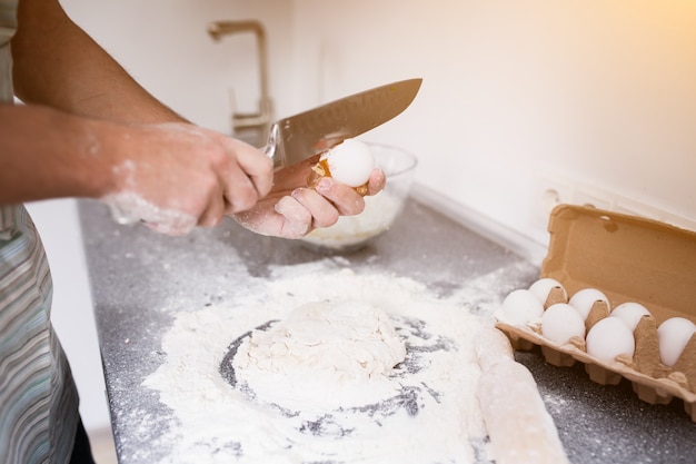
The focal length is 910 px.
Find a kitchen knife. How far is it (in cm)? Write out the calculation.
Pixel: (337, 121)
Endpoints: (266, 152), (421, 81)
Span in pixels = sqrt((421 - 266)^2 + (152 - 81)^2) = 170 px
Physical span ≈ 17.4 cm
Distance = focal length * physical span / span in pixels = 910 * 17.4 / 170 = 93.1 cm
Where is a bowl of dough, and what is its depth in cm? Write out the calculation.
Pixel: (373, 205)
Endpoints: (329, 253), (413, 155)
Span in pixels = sqrt((413 - 329)^2 + (253 - 155)^2) = 129 px
Physical span ≈ 16.7 cm
Distance = focal length * physical span / span in pixels = 910 * 16.7 / 129 = 117.8 cm
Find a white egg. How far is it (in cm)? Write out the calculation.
Pixel: (350, 163)
Endpoints: (324, 154), (371, 169)
Span in pixels = sqrt((371 - 324)^2 + (169 - 154)^2) = 49 px
Physical span ≈ 5.2 cm
Distance = focal length * physical span / span in pixels = 910 * 5.2 / 49 = 96.6 cm
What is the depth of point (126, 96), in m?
0.965
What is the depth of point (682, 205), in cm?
99.1
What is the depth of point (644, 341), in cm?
86.7
